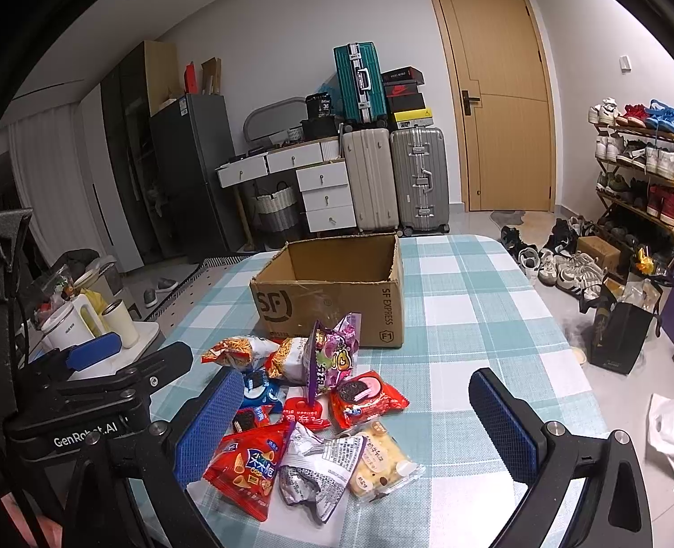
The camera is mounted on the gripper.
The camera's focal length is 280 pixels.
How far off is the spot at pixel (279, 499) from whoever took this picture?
Approx. 19 centimetres
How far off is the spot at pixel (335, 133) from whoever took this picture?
Approx. 170 centimetres
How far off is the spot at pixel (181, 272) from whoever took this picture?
Approx. 213 centimetres
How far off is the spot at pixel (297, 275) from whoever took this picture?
Approx. 51 centimetres
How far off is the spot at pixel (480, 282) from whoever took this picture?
Approx. 44 centimetres
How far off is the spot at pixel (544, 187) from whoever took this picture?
Approx. 187 centimetres
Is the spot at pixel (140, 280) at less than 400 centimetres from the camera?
Yes
